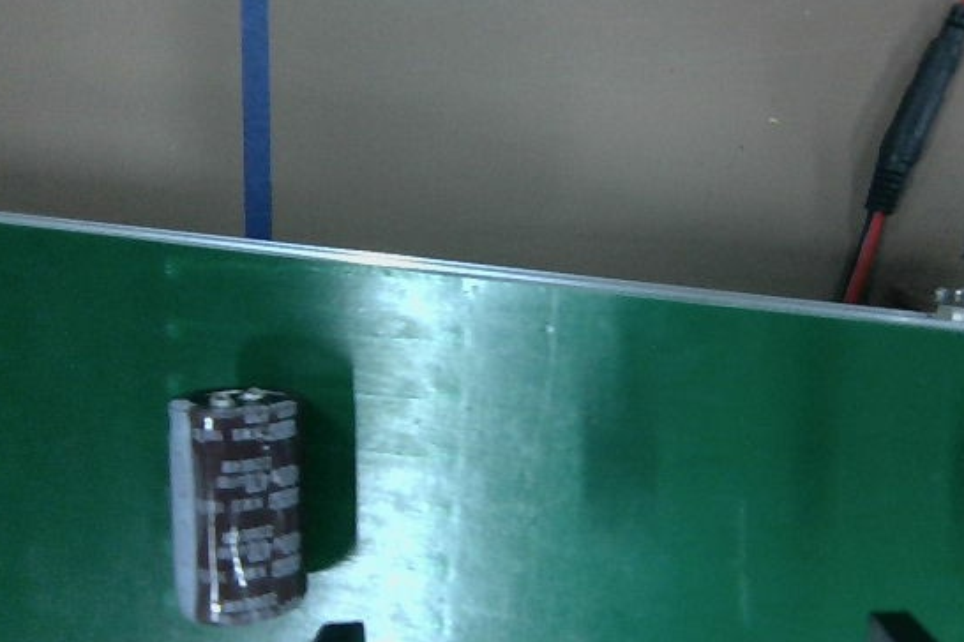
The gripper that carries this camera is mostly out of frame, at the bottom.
how far sideways is the capacitor @ <233, 438> from the tool tip
[millimeters] 87 left
Before grasping, in my camera's picture, do I need to go up or down to point straight at the capacitor @ <233, 438>? up
how far forward must the claw go to be level with the capacitor @ <233, 438>
[millimeters] Just the number. 37
